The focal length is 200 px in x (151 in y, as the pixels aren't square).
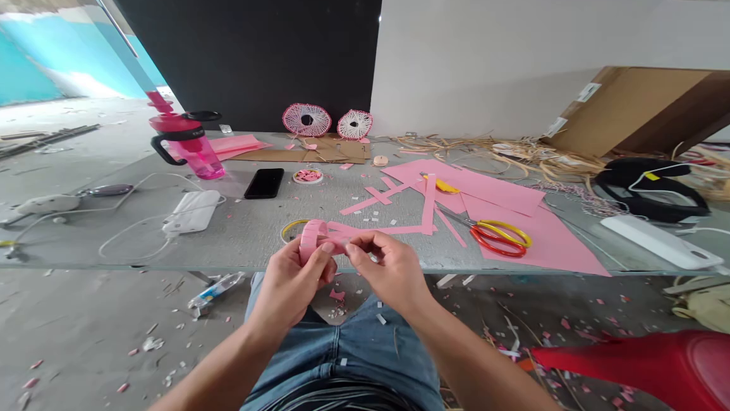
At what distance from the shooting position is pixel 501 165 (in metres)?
0.744

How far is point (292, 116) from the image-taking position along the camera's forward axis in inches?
31.70

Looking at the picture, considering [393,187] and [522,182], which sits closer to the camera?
[393,187]

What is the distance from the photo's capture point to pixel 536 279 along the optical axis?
1328mm

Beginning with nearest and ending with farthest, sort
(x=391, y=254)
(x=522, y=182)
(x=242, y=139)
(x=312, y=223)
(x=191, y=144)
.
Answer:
1. (x=391, y=254)
2. (x=312, y=223)
3. (x=191, y=144)
4. (x=522, y=182)
5. (x=242, y=139)

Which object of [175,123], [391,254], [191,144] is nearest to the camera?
[391,254]

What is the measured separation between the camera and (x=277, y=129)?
124.1 cm

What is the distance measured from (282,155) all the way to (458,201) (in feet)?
1.986

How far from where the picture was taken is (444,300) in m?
1.116

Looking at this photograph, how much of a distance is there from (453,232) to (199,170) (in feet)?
2.309

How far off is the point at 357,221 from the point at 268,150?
553 millimetres

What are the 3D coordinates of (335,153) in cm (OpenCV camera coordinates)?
(-10.9, -25.4, 72.4)

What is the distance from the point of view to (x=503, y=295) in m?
1.209

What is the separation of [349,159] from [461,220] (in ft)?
1.448

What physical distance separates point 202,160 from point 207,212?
25.1cm

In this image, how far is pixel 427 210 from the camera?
50.0 centimetres

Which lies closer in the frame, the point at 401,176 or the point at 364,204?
the point at 364,204

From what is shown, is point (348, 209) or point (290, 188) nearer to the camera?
point (348, 209)

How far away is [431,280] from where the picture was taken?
48.25 inches

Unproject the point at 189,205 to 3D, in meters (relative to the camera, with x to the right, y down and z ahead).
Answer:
(-0.389, -0.001, 0.427)

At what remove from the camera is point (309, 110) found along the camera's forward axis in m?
0.805

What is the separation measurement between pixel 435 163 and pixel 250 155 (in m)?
0.669

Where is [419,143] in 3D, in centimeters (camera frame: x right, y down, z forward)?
(24.5, -37.0, 88.5)
